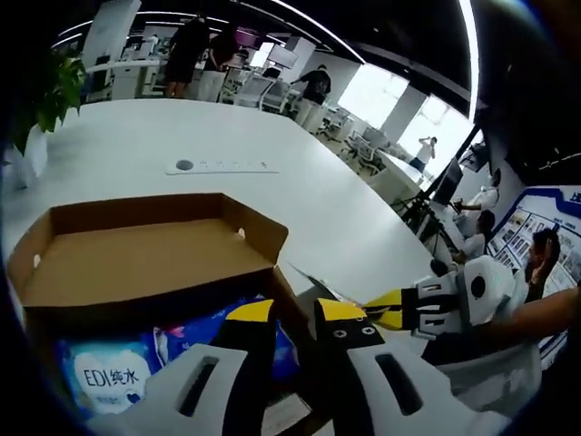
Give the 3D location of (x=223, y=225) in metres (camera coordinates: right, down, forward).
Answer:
(-0.103, 0.014, 0.256)

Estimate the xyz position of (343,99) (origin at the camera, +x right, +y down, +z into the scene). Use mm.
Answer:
(1413, -3557, 4979)

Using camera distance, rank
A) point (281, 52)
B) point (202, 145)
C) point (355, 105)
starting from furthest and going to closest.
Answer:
point (355, 105) > point (281, 52) > point (202, 145)

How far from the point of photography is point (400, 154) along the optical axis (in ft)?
13.065

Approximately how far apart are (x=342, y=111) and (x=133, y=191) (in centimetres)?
505.4

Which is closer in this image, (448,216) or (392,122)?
(448,216)

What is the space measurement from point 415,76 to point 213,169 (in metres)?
5.812

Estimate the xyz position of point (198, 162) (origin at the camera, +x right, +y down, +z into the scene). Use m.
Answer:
(-0.225, -0.122, 0.383)

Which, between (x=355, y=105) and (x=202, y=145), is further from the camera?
(x=355, y=105)

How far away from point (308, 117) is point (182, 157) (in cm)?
352.9

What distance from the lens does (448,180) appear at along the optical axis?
665 millimetres

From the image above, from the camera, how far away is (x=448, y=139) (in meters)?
3.312

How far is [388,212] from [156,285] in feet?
2.401

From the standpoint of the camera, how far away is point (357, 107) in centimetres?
475.3

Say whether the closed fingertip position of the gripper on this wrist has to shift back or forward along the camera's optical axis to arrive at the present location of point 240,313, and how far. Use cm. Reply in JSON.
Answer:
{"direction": "back", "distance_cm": 3.4}

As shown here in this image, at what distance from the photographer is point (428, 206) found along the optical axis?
665mm

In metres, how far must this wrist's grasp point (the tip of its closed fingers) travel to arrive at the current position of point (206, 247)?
0.118

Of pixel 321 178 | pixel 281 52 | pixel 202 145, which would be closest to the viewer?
pixel 202 145

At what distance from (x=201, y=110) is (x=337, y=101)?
5688mm

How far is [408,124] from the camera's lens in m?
4.001

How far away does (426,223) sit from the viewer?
170.4cm

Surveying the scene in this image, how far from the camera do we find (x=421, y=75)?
325.4 centimetres

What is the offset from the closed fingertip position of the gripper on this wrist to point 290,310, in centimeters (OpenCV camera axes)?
(-0.4, 3.7, 3.8)

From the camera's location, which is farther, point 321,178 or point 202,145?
point 321,178

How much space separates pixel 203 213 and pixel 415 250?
2.062 ft

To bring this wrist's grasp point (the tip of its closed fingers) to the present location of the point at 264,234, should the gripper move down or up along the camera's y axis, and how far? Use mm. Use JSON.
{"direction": "up", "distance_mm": 30}

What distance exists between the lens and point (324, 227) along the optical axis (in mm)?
419
